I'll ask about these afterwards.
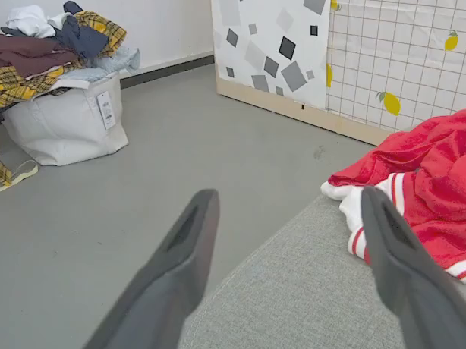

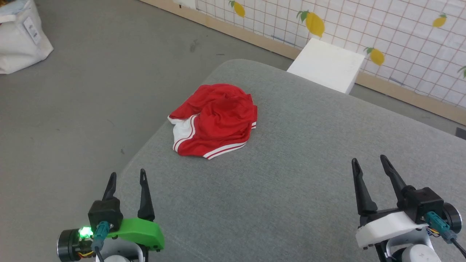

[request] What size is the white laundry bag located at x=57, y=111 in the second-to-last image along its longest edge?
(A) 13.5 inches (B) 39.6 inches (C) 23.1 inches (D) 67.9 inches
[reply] A
